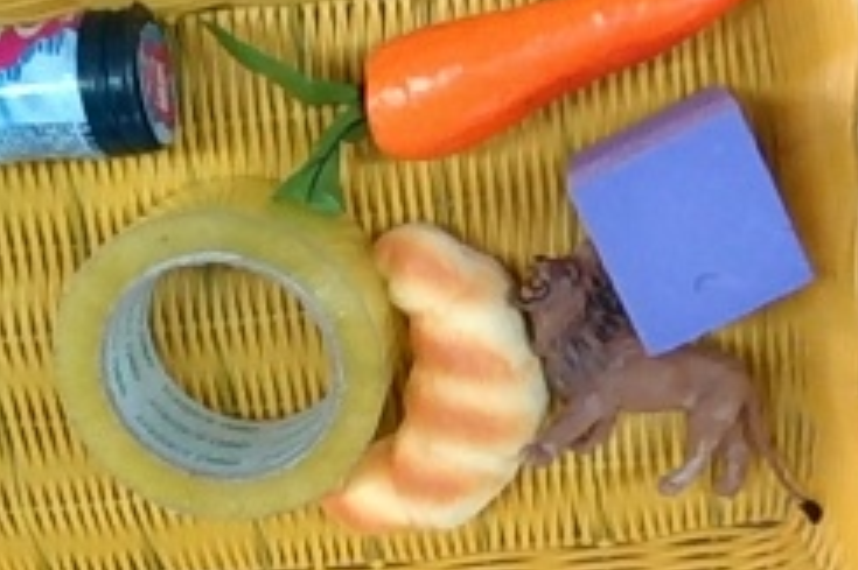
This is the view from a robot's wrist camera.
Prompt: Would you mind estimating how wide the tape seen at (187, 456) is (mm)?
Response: The tape seen at (187, 456): about 115 mm.

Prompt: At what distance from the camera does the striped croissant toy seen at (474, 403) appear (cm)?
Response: Its depth is about 46.9 cm.

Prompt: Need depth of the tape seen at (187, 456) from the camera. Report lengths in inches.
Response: I'd estimate 18.6 in.

